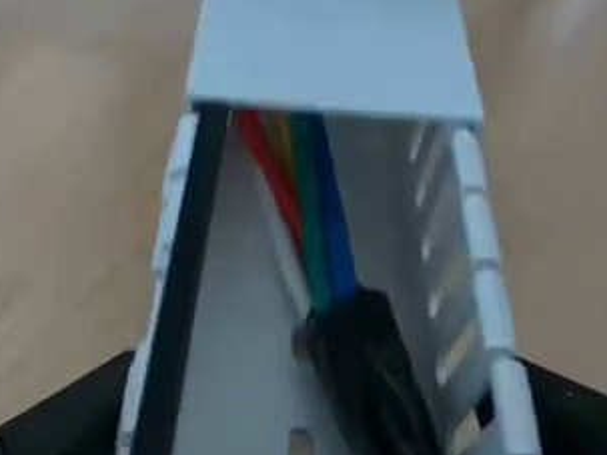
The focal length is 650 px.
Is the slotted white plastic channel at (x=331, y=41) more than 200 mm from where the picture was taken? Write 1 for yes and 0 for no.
0
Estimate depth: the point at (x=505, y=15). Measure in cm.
22.1
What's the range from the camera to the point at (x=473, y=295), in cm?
8.9
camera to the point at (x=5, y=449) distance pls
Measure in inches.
2.6
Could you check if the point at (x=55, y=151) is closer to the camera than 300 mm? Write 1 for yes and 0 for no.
1
